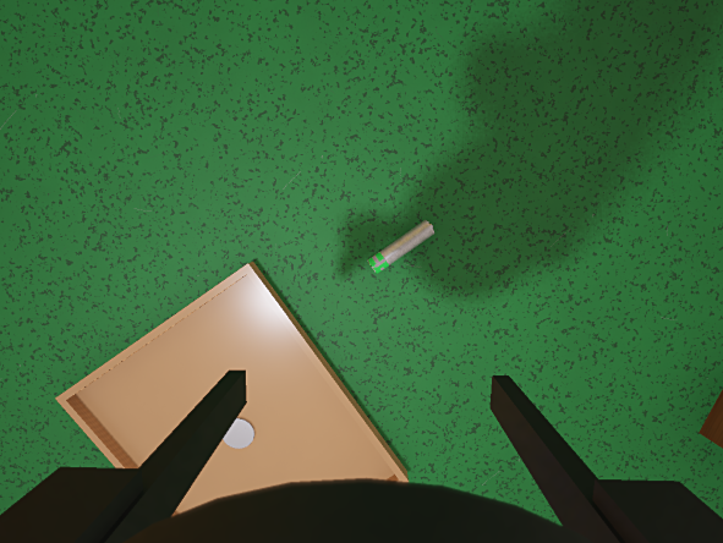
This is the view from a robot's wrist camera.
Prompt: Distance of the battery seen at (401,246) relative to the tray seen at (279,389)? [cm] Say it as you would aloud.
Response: thirteen centimetres

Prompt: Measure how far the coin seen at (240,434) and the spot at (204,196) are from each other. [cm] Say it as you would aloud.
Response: sixteen centimetres

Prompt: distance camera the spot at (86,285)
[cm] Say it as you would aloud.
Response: twenty-five centimetres

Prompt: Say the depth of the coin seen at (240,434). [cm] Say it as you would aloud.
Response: twenty-six centimetres

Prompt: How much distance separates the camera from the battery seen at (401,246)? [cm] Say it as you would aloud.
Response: twenty-three centimetres

